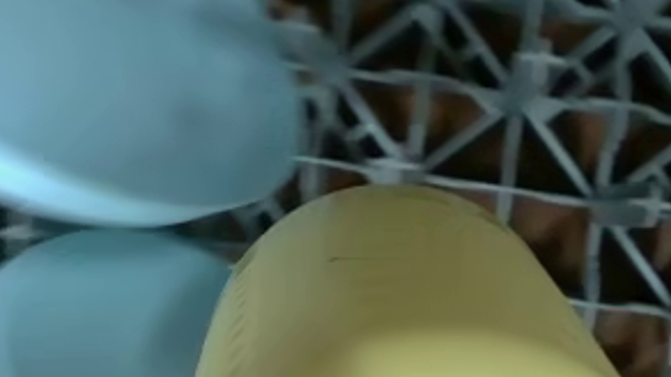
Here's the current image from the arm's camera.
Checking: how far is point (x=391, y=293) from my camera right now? 9.0 centimetres.
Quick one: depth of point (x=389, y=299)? 8.8 centimetres.
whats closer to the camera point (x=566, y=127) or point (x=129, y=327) Point (x=129, y=327).
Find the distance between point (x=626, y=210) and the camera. 26.4 centimetres.
